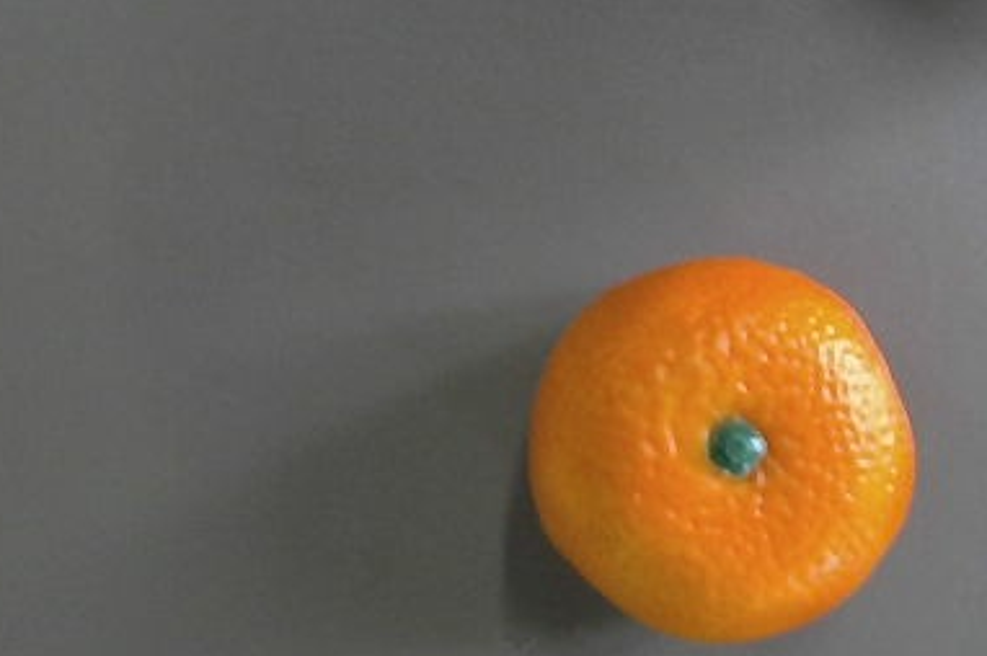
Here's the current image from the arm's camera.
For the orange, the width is 6.7 centimetres.
